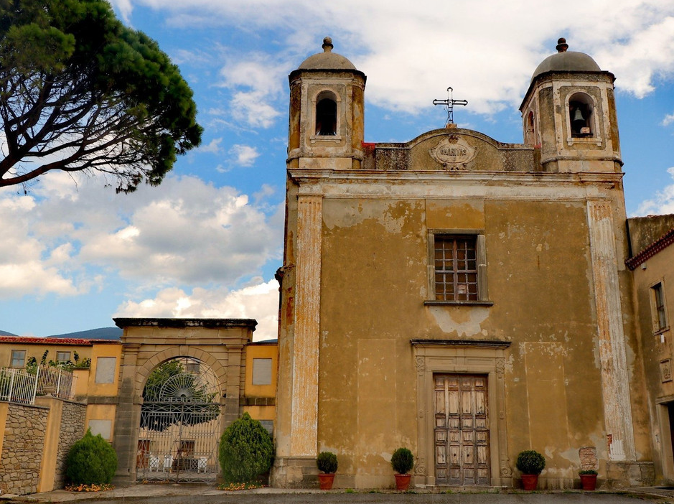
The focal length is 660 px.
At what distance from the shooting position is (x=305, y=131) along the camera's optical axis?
16505mm

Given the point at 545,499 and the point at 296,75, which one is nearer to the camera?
the point at 545,499

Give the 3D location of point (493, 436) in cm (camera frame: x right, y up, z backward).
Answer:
(341, -401, -1442)

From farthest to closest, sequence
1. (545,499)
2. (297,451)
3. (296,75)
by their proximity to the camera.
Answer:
(296,75) → (297,451) → (545,499)

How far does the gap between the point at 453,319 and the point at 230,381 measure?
17.9ft

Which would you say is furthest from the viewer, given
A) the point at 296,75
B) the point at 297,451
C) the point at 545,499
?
the point at 296,75

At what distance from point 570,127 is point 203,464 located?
12.6 meters

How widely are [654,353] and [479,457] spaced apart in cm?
442

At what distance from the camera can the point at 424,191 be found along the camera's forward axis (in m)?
16.1

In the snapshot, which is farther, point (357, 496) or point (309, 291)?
point (309, 291)

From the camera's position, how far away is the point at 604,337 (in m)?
15.0

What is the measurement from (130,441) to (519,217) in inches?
418

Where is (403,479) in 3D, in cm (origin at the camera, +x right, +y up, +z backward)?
(137, -473, -1372)

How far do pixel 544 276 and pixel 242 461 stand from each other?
8.04 m

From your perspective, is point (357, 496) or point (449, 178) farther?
point (449, 178)

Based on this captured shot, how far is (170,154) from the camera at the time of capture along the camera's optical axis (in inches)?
617

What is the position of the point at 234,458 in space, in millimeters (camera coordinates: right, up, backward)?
(-2224, -4471, -14179)

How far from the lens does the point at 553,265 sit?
15.6 metres

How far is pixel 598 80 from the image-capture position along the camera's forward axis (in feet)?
55.5

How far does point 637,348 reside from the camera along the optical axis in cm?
1502

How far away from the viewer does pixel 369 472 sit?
14.2m

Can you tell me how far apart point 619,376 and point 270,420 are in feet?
25.9

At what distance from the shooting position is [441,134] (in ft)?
54.6
